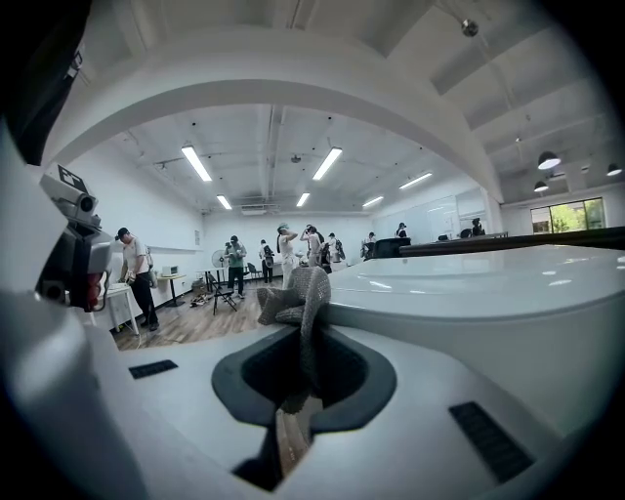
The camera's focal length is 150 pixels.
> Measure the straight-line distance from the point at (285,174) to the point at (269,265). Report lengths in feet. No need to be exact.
10 feet
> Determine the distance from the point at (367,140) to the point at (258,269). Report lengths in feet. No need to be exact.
19 feet
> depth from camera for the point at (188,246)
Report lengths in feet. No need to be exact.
14 feet
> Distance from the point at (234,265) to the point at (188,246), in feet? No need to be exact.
8 feet
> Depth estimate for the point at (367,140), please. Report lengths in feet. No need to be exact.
10 feet
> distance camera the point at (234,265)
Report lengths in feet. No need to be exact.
11 feet
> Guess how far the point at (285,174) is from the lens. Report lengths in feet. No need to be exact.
14 feet
